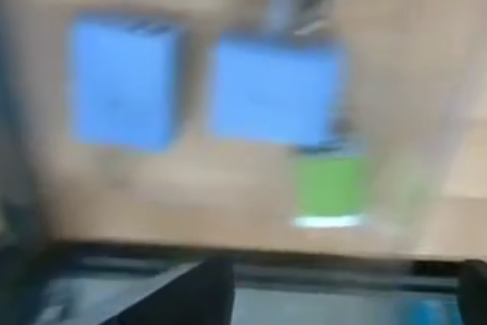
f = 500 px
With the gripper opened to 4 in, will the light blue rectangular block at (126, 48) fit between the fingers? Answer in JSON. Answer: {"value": true}
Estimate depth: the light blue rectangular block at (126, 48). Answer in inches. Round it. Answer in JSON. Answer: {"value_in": 8}
